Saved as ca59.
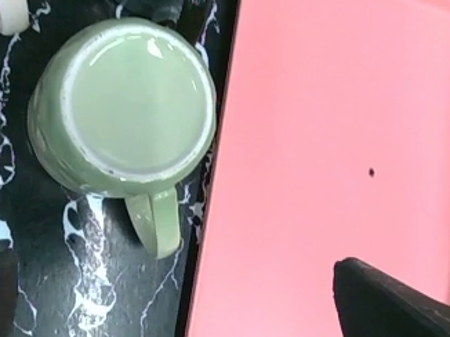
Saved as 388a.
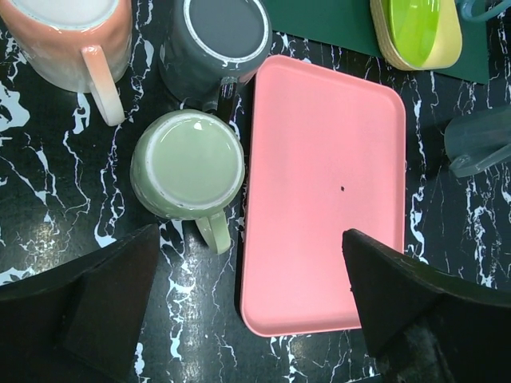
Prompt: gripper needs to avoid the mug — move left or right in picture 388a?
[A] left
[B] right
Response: [B]

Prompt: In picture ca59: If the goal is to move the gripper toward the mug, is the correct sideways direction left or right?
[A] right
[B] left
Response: [B]

